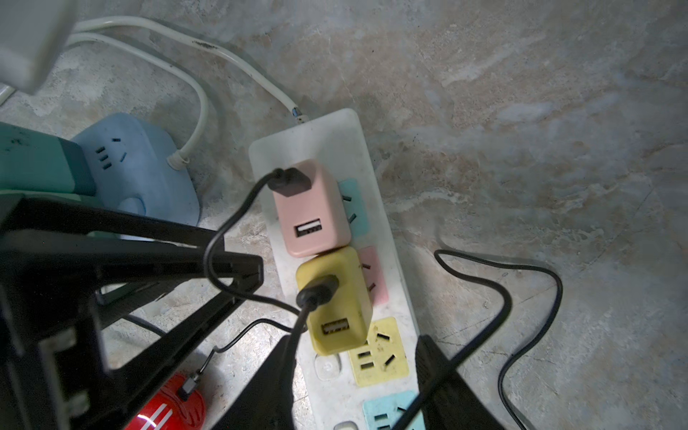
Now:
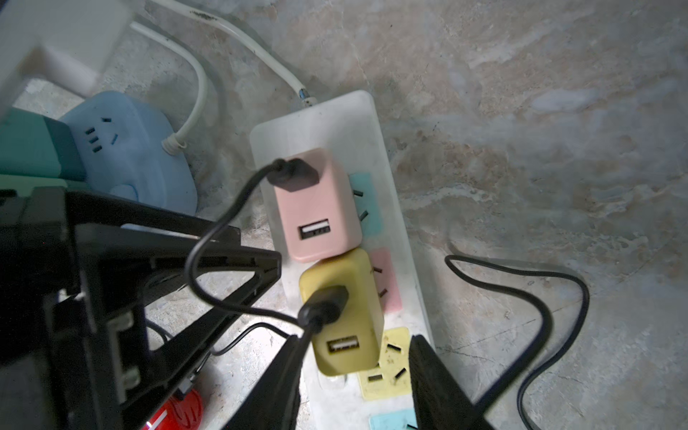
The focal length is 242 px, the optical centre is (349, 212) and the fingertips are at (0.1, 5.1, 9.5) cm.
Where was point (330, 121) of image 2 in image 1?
[321, 136]
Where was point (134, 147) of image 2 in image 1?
[141, 163]
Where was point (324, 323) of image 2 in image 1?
[318, 303]
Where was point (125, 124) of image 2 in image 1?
[133, 143]
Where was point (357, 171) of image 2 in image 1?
[345, 179]
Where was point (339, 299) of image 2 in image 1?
[331, 284]
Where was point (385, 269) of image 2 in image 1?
[373, 265]
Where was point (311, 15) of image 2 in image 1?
[301, 42]
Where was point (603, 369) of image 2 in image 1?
[573, 350]
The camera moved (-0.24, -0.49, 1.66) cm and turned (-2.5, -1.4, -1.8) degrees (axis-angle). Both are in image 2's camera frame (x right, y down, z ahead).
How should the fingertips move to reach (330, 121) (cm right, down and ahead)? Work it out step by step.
In image 1: (321, 136)
Lens distortion: small
With the camera's turn undone = (321, 136) rotated by (2.5, 1.4, 1.8) degrees = (329, 124)
Parallax in y = 124 - 121 = 3 px, too small to triangulate
Estimated depth ≈ 14.2 cm
Right of the camera ≈ -1.1 cm
Down from the camera ≈ -5.0 cm
From the fingertips = (right, down, depth) - fingertips = (-1.1, -5.0, 14.2) - (0.1, 5.1, 9.5) = (-1.2, -10.1, 4.7) cm
Between the fingers? no
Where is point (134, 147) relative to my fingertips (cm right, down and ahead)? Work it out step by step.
In image 1: (141, 163)
Lens distortion: small
With the camera's turn undone = (141, 163) rotated by (2.5, 1.4, 1.8) degrees = (151, 147)
Parallax in x = 151 - 134 = 17 px
Pixels from centre = 151 - 349 = -198 px
Depth = (focal length × move right - pixels from centre × move ahead) / parallax = (242 × (-0.24) - (-198) × 1.66) / 17 = (-58.08 - (-328.68)) / 17 = 270.6 / 17 = 15.9 cm
Right of the camera ≈ -14.2 cm
Down from the camera ≈ -4.0 cm
From the fingertips = (right, down, depth) - fingertips = (-14.2, -4.0, 15.9) - (0.1, 5.1, 9.5) = (-14.3, -9.1, 6.4) cm
Between the fingers? no
